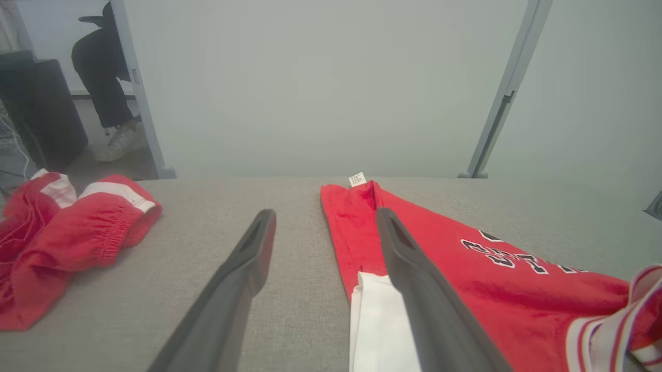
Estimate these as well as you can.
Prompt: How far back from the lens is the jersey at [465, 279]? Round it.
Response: 10 in

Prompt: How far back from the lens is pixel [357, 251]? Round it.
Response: 11 in

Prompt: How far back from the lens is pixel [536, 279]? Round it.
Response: 10 in

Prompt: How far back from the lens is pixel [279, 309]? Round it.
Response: 9 in

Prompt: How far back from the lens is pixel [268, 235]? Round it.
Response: 4 in

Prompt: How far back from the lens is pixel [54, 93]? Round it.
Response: 45 in

